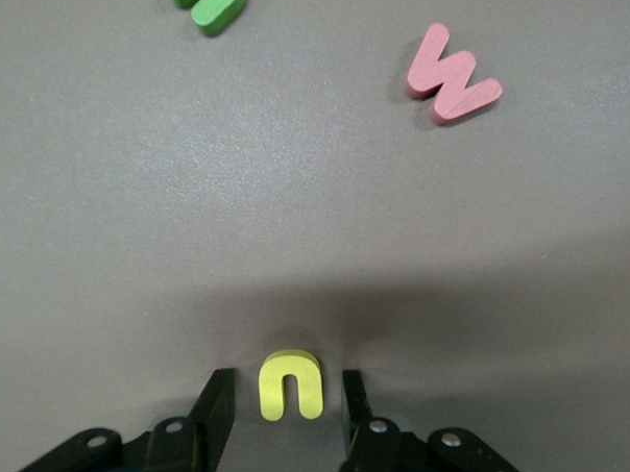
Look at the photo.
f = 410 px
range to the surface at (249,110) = 15 centimetres
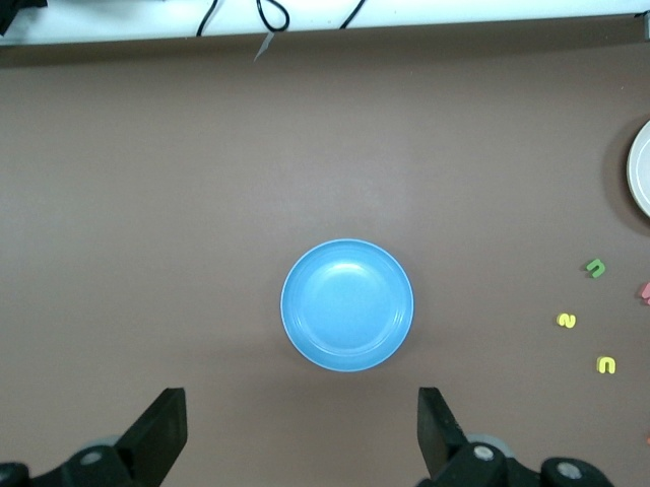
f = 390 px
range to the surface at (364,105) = 61 centimetres
